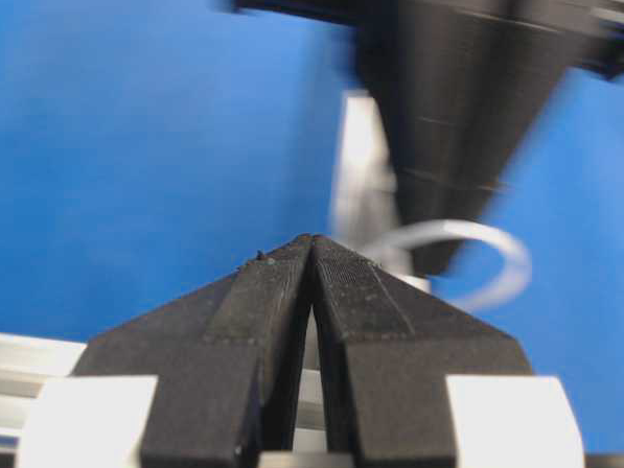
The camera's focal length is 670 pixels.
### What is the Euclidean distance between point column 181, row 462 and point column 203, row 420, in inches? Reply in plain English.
My estimate is 0.2 inches.

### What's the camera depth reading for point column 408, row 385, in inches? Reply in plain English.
Its depth is about 2.7 inches.

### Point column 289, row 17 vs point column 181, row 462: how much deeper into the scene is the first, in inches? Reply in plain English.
10.7 inches, approximately.

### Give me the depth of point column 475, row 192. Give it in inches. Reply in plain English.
7.0 inches or so.

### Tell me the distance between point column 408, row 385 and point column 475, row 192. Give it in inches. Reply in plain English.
Straight line: 4.6 inches.

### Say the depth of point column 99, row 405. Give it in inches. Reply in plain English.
Somewhere near 2.6 inches.

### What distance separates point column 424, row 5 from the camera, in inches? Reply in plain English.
It's about 6.1 inches away.

